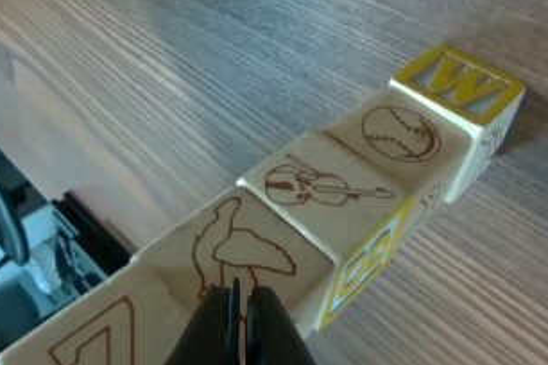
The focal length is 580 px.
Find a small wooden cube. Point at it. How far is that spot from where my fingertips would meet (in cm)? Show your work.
Where the fingertips would meet: at (240, 313), depth ≈ 9.5 cm
Small wooden cube: at (325, 190), depth ≈ 13.2 cm
Forward = object depth - fingertip depth = 13.2 - 9.5 = 3.7 cm
Right of the fingertips ≈ 1.9 cm
Down from the fingertips ≈ -1.4 cm
Straight-line distance = sqrt(forward^2 + right^2 + down^2) = sqrt(3.7^2 + 1.9^2 + (-1.4)^2) = 4.4 cm
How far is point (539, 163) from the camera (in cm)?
17.5
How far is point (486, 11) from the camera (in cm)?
16.9
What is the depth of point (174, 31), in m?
0.291
